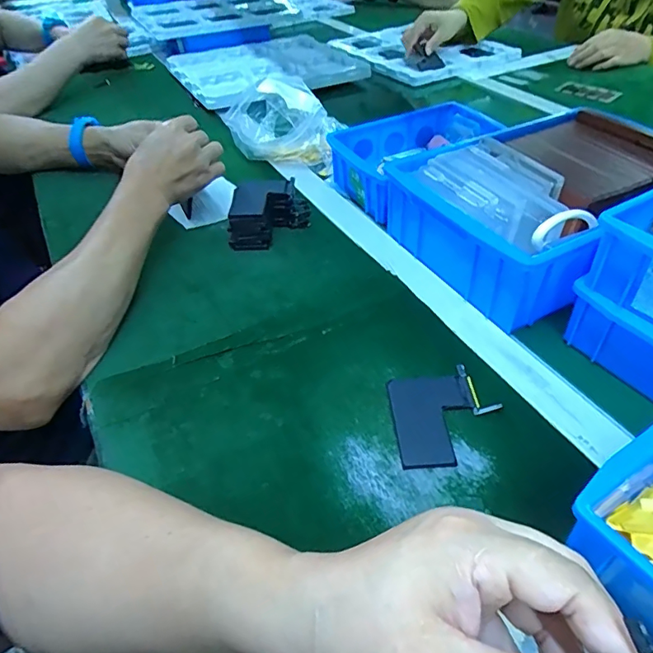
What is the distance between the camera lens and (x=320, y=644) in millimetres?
167

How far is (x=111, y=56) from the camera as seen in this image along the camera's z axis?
981 mm

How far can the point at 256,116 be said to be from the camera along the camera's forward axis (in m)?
0.70

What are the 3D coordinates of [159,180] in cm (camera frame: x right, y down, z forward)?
(-17.2, -15.0, 50.1)

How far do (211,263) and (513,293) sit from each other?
303mm

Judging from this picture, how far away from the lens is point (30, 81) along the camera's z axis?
2.607 feet

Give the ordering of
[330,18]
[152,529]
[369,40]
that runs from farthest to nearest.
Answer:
[330,18], [369,40], [152,529]

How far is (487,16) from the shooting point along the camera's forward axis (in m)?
1.04

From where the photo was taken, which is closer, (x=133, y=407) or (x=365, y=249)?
(x=133, y=407)

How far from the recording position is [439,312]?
1.466 feet

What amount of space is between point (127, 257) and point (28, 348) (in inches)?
4.50

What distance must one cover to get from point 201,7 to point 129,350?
1175 mm

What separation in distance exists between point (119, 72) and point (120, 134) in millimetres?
502

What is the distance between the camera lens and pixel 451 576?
0.16 m

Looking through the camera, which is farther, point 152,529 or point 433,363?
point 433,363

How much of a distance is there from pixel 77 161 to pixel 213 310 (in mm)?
380

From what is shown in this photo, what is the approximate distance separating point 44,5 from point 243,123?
1330 millimetres

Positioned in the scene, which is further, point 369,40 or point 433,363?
point 369,40

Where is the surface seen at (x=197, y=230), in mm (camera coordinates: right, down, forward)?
(-151, -113, 571)

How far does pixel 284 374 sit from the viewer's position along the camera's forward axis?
39.7cm

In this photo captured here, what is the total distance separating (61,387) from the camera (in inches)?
14.85

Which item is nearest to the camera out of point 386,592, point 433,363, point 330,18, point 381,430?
point 386,592

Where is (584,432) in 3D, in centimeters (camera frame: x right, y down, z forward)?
(18.6, 7.6, 35.0)
